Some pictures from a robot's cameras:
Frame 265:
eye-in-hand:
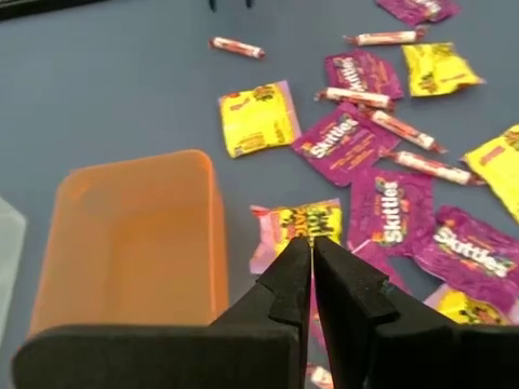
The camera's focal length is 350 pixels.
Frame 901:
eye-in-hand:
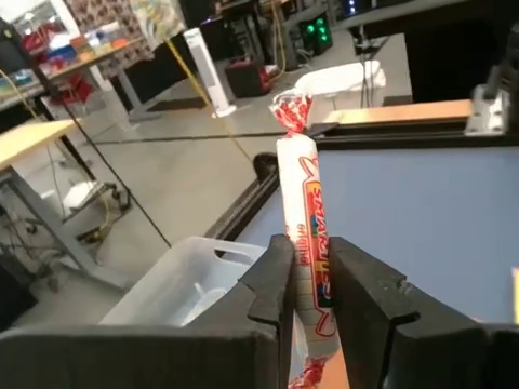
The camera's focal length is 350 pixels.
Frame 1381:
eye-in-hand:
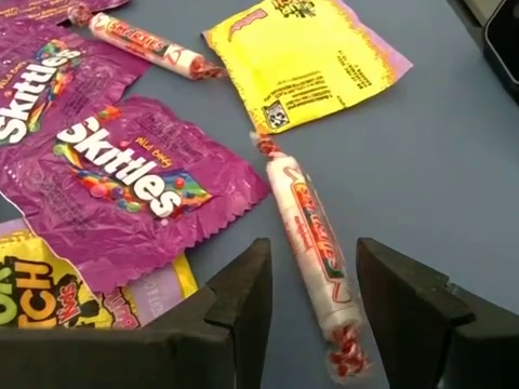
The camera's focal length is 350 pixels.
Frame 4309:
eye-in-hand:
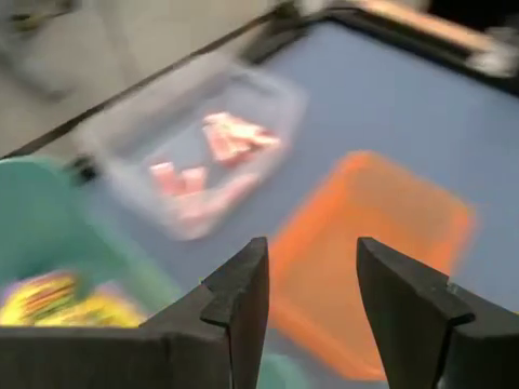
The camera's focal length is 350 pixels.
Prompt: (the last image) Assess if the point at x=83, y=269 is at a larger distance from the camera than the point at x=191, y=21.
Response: No.

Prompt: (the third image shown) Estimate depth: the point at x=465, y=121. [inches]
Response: 6.0 inches.

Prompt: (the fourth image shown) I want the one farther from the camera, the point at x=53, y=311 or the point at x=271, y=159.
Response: The point at x=271, y=159.

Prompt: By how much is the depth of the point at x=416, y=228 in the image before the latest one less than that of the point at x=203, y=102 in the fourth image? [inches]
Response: 13.1 inches.

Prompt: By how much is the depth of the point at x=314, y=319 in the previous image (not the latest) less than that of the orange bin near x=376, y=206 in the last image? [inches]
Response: 10.3 inches.

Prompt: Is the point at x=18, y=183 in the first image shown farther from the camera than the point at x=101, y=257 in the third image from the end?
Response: No.

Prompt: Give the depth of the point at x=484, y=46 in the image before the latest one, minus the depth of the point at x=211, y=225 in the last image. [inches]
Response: -7.6 inches.

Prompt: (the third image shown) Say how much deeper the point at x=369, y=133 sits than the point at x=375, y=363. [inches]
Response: 1.9 inches.

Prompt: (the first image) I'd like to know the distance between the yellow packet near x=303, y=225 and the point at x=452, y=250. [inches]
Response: 4.7 inches.

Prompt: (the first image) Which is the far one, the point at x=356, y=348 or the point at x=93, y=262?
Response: The point at x=93, y=262.

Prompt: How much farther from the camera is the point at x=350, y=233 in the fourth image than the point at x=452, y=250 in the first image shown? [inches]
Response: 3.8 inches.

